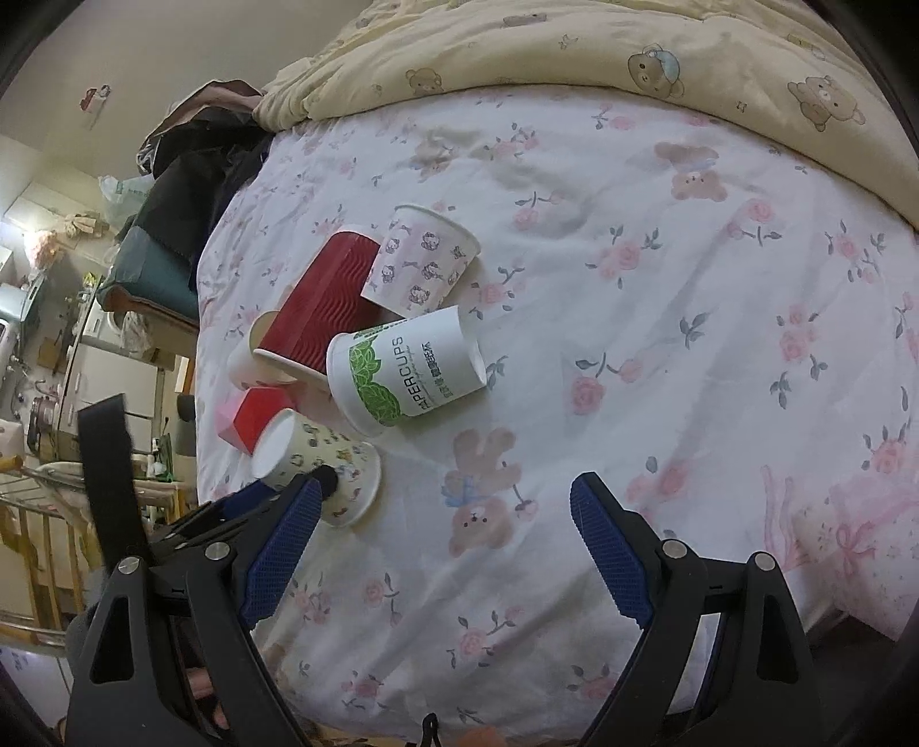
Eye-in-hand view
The real-world width of the white cup near column 425, row 250 is close to 6 centimetres.
The depth at the white cup near column 425, row 250 is 22 centimetres.
